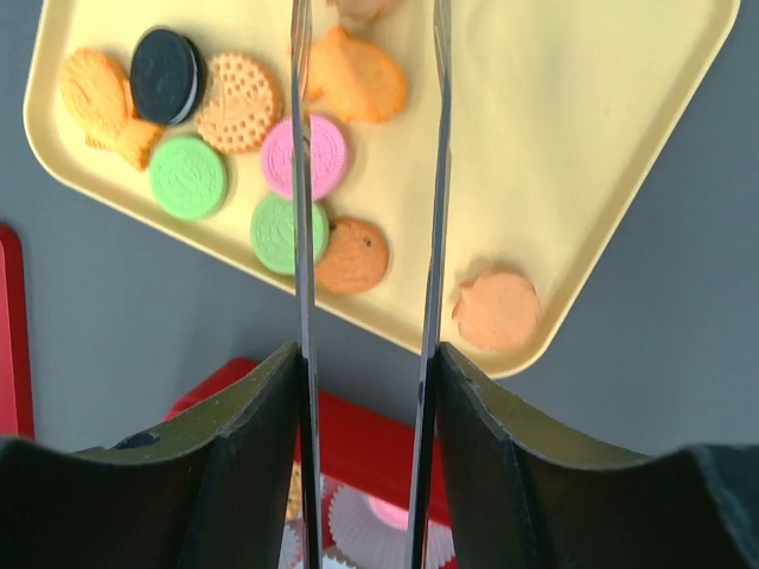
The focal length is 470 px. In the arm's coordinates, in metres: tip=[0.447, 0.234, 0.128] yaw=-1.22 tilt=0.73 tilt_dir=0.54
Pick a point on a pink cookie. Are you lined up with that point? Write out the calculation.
Pink cookie: at (327, 142)
Spot straight below the gripper: (402, 295)
Gap right in the image: about -0.037 m
Gap up in the image: about 0.079 m
Image right, in the arm's axes = (cos(yaw), sin(yaw)) = (cos(-1.22), sin(-1.22)) = (0.344, -0.939)
Image up, in the arm's axes = (-sin(yaw), cos(yaw)) = (0.939, 0.344)
Move = gap right * image right + gap up * image up = -0.037 * (0.344, -0.939) + 0.079 * (0.939, 0.344) = (0.061, 0.062) m
New position = tip + move = (0.447, 0.234) + (0.061, 0.062) = (0.508, 0.296) m
Length of the move = sqrt(0.061^2 + 0.062^2) = 0.087 m
Lined up (within 0.02 m)? 0.087 >= 0.02, so no
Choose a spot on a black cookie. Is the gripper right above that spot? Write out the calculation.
Black cookie: at (167, 74)
Spot straight below the gripper: (402, 295)
Gap right in the image: about -0.114 m
Gap up in the image: about 0.111 m
Image right, in the arm's axes = (cos(yaw), sin(yaw)) = (cos(-1.22), sin(-1.22)) = (0.344, -0.939)
Image up, in the arm's axes = (-sin(yaw), cos(yaw)) = (0.939, 0.344)
Move = gap right * image right + gap up * image up = -0.114 * (0.344, -0.939) + 0.111 * (0.939, 0.344) = (0.065, 0.145) m
New position = tip + move = (0.447, 0.234) + (0.065, 0.145) = (0.512, 0.379) m
Length of the move = sqrt(0.065^2 + 0.145^2) = 0.159 m
Lined up (within 0.02 m)? 0.159 >= 0.02, so no
